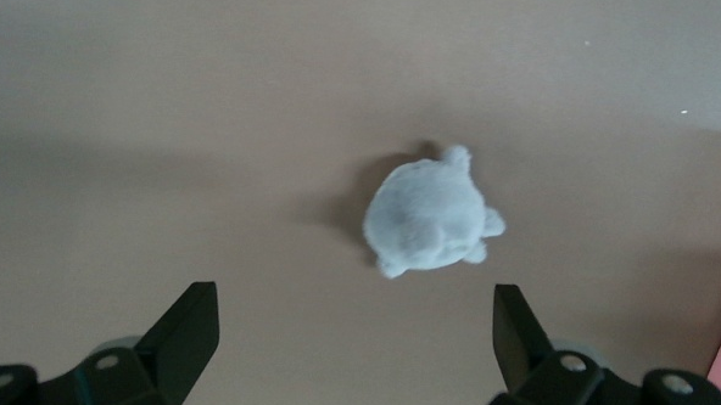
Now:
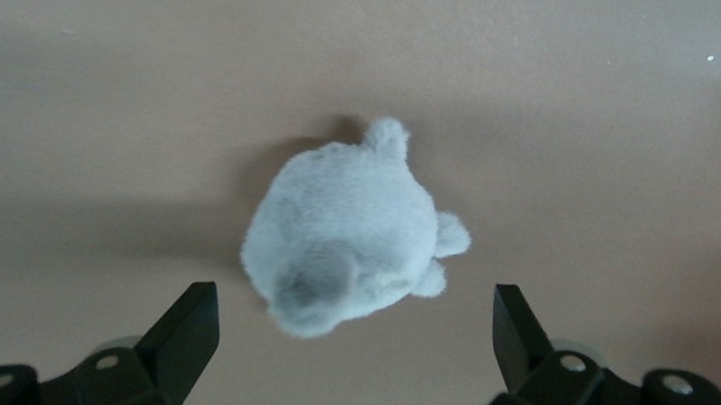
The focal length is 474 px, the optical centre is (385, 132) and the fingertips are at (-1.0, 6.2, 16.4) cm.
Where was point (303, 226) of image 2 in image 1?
[412, 208]
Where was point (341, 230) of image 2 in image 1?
[435, 212]
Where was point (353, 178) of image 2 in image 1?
[440, 182]
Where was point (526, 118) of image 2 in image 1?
[547, 148]
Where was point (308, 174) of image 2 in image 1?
[412, 177]
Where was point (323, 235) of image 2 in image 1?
[424, 214]
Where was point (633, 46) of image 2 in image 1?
[626, 102]
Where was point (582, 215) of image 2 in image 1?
[583, 218]
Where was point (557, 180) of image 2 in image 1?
[567, 191]
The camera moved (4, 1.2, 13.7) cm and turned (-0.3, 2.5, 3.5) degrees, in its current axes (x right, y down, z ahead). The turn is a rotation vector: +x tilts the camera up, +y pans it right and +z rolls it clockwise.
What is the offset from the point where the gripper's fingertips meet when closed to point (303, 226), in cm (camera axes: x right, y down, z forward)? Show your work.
Match in image 1: (412, 208)
Lens distortion: small
With the camera's turn undone = (412, 208) rotated by (0.3, -2.5, -3.5) degrees = (396, 204)
Parallax in x = 396 - 303 = 93 px
Pixels from centre = 396 - 385 = 11 px
Depth = (focal length × move right - pixels from centre × move ahead) / parallax = (474 × 4 - 11 × 13.7) / 93 = (1896 - 150.7) / 93 = 1745.3 / 93 = 18.8 cm
Right of the camera = (x - centre x) × depth / focal length = (303 - 385) × 18.8 / 474 = -3.3 cm
Down from the camera = (y - centre y) × depth / focal length = (226 - 132) × 18.8 / 474 = 3.7 cm
Offset = (right, down, depth) - fingertips = (-3.3, 3.7, 18.8) - (-1.0, 6.2, 16.4) = (-2.3, -2.5, 2.4) cm
Between the fingers? no
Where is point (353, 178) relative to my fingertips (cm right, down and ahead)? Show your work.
Match in image 1: (440, 182)
Lens distortion: small
With the camera's turn undone = (440, 182) rotated by (0.3, -2.5, -3.5) degrees = (422, 176)
Parallax in x = 422 - 353 = 69 px
Pixels from centre = 422 - 385 = 37 px
Depth = (focal length × move right - pixels from centre × move ahead) / parallax = (474 × 4 - 37 × 13.7) / 69 = (1896 - 506.9) / 69 = 1389.1 / 69 = 20.1 cm
Right of the camera = (x - centre x) × depth / focal length = (353 - 385) × 20.1 / 474 = -1.4 cm
Down from the camera = (y - centre y) × depth / focal length = (178 - 132) × 20.1 / 474 = 2.0 cm
Offset = (right, down, depth) - fingertips = (-1.4, 2.0, 20.1) - (-1.0, 6.2, 16.4) = (-0.4, -4.2, 3.7) cm
Between the fingers? no
